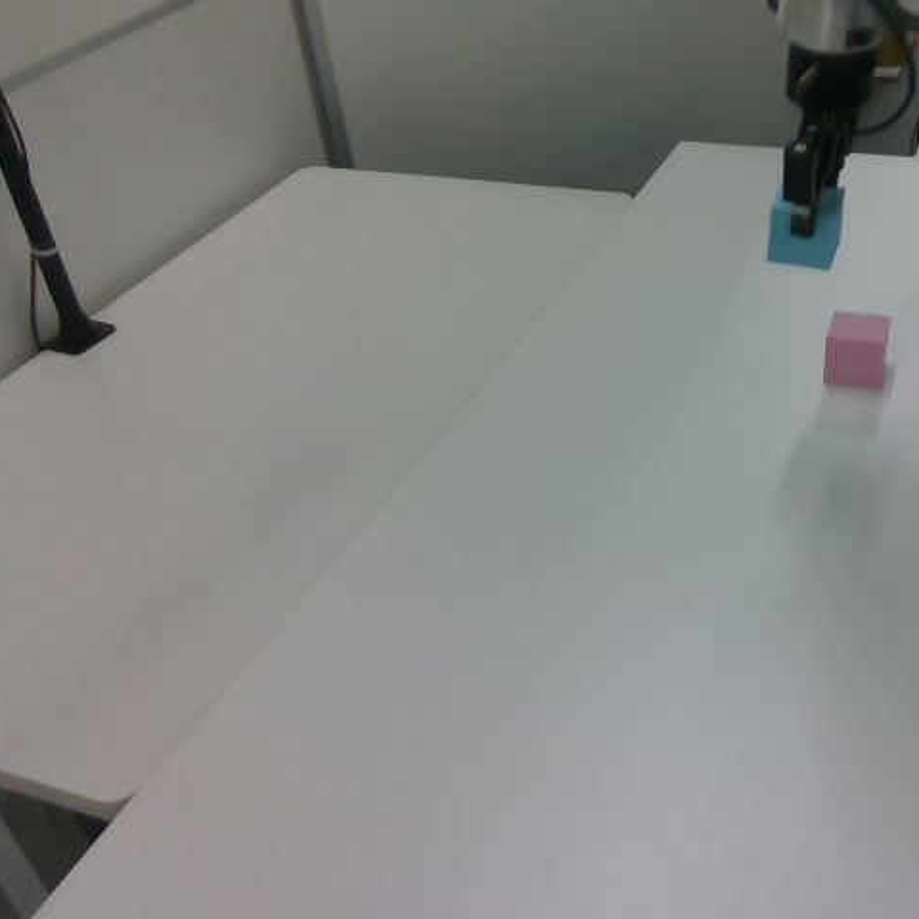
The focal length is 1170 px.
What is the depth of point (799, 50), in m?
1.009
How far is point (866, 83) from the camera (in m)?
1.008
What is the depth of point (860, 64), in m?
0.988
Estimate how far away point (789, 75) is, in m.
1.021
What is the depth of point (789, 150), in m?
1.017
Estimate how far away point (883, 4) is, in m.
0.863
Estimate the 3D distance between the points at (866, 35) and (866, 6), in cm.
2.4
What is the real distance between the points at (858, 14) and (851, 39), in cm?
2.1
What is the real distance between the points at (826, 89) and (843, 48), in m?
0.040
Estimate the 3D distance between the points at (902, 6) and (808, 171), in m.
0.194
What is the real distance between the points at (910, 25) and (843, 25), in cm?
10.1
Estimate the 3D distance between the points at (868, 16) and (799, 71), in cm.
7.5
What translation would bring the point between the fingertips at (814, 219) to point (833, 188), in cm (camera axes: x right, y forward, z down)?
1.9, 0.3, -3.0
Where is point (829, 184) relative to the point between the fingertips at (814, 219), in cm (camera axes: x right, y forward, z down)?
1.5, 0.2, -3.4
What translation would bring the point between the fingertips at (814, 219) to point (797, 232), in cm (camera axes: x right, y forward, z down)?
-2.1, -3.0, 1.9
